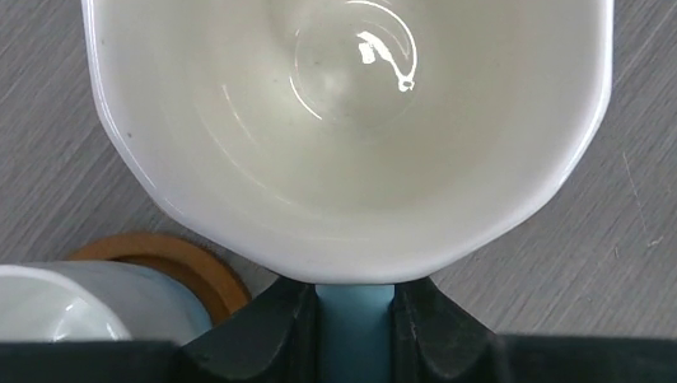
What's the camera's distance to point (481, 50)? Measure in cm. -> 11cm
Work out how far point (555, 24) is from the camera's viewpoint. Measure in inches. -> 4in
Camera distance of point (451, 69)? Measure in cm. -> 11cm
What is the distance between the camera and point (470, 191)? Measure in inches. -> 4in
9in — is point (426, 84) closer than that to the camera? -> yes
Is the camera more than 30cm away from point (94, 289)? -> no
